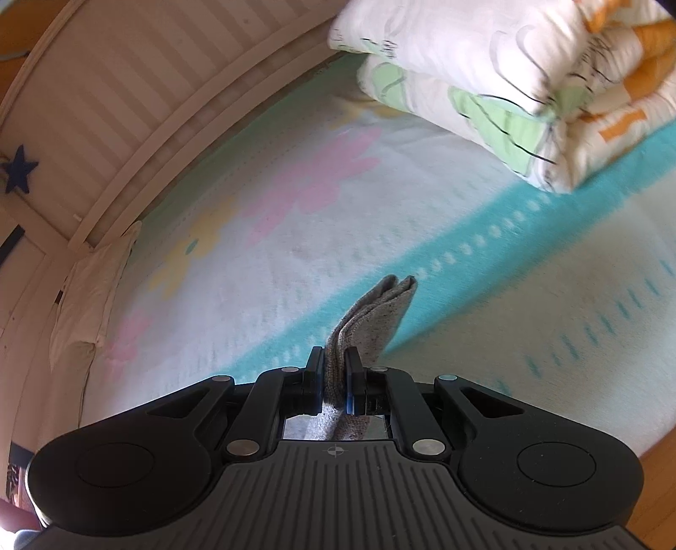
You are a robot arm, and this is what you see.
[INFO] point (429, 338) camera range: 27.5cm
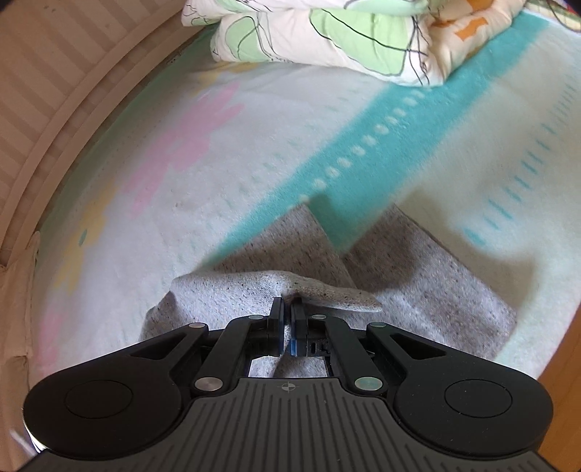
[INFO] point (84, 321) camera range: 38.1cm
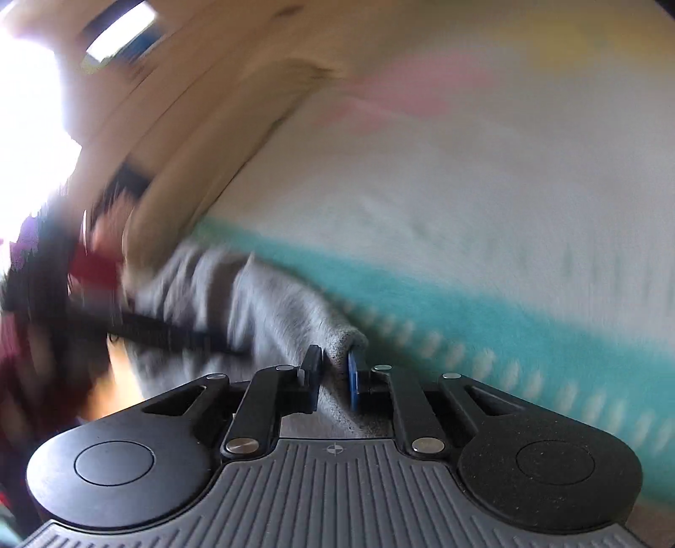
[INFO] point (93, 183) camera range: 66.2cm
